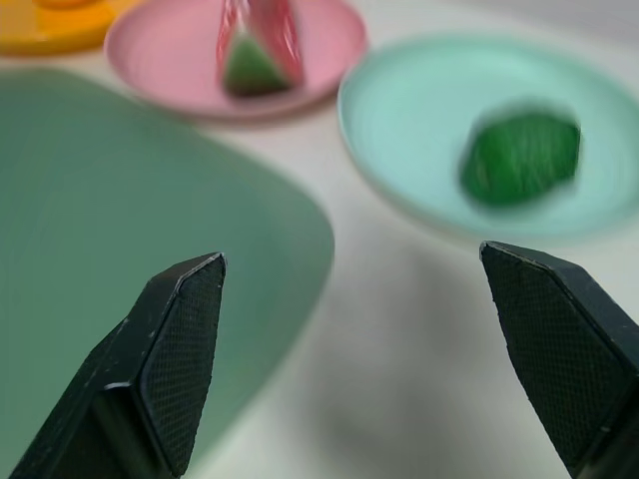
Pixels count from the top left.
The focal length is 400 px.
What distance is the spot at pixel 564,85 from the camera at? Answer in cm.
Depth: 27.5 cm.
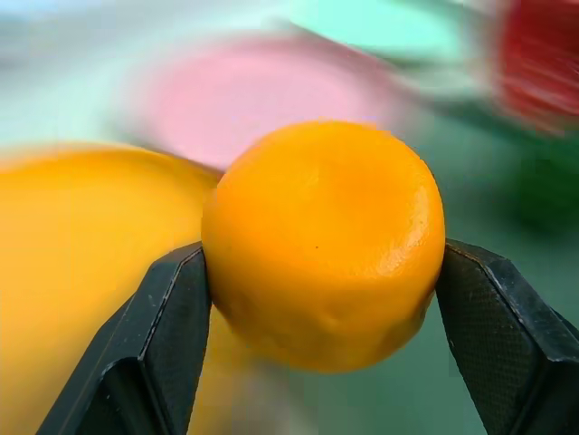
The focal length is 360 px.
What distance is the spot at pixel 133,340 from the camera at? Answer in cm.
Depth: 6.0 cm.
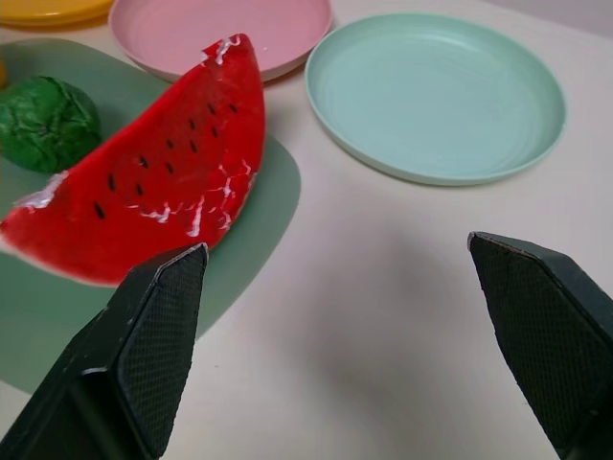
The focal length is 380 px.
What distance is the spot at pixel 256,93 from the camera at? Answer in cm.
Depth: 23.0 cm.
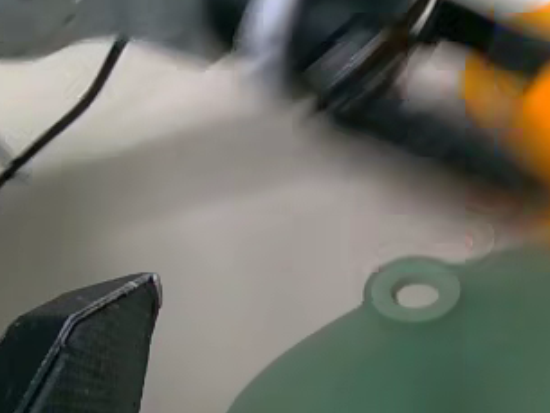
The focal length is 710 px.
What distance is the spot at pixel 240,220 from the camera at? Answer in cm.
Depth: 31.8 cm.
